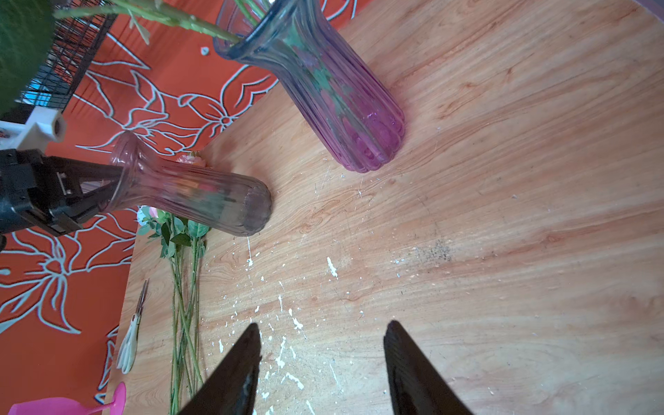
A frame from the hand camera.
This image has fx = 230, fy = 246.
From the viewpoint of this photo, the point at 400,55 is 35.5 cm away.
How much farther the point at 122,360 is than the point at 448,137 from the camera: 29.5 cm.
For the point at 353,284 versus the point at 600,219, closer to the camera is the point at 600,219.
